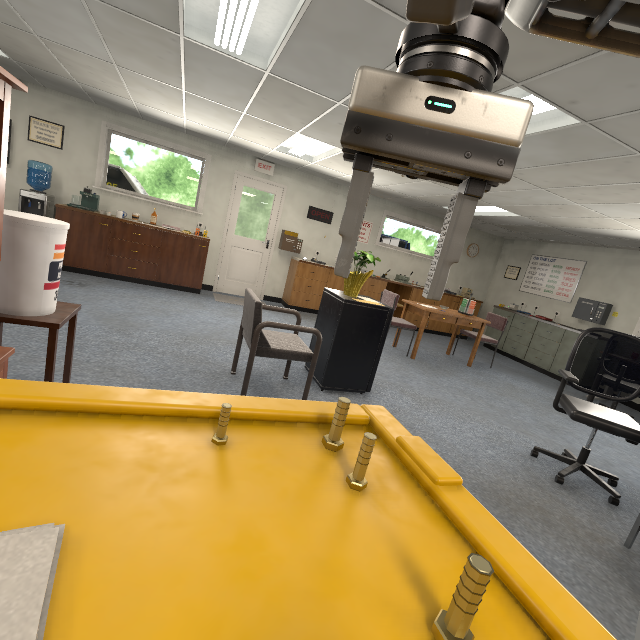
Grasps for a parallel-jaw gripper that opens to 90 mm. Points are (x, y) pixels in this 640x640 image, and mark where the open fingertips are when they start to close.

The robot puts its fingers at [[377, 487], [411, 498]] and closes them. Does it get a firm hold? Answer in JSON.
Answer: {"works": false, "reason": "misses"}

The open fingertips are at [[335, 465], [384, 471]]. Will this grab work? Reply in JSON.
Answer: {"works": true}

